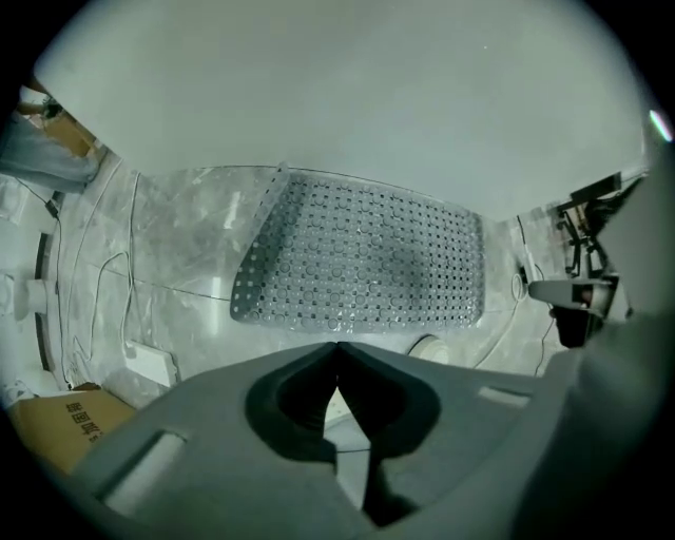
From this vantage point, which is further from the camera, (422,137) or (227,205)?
(227,205)

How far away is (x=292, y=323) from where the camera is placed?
12.44 inches

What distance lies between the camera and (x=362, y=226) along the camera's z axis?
1.167 ft

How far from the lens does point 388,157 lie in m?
0.297

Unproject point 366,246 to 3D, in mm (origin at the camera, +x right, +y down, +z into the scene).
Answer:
(68, -42, 350)

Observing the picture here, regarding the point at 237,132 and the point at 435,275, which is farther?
the point at 435,275

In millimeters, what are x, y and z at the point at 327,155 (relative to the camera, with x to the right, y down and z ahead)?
(-19, -243, 313)

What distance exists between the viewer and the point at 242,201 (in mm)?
337

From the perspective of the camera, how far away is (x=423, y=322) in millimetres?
345

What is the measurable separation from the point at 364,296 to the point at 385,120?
1.117ft

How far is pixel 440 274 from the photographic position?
36.5 cm

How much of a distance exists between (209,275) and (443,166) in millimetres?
584

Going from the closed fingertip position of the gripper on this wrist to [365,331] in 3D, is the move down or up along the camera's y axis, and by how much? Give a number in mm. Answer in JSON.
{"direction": "down", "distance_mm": 93}

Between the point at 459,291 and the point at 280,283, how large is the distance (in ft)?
1.491

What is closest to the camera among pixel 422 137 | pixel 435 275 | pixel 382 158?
pixel 422 137

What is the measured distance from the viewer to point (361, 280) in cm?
33.9

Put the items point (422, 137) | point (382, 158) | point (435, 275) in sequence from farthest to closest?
point (435, 275) → point (382, 158) → point (422, 137)

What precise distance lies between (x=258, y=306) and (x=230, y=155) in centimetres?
37.3

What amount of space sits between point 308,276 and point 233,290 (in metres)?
0.150

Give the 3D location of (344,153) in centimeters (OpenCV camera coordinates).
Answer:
(1.8, -24.0, 30.2)

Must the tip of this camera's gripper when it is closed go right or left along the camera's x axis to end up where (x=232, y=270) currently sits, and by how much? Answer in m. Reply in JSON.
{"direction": "left", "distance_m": 0.238}

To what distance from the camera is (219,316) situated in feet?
0.988

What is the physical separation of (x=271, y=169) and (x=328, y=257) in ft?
0.894

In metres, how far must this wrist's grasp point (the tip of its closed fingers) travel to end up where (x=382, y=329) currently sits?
0.260

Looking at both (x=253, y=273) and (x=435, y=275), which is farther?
(x=435, y=275)

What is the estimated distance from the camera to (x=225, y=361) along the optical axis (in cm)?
29.0

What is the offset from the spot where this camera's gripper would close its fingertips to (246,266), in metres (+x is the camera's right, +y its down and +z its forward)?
(-0.184, -0.051, 0.179)
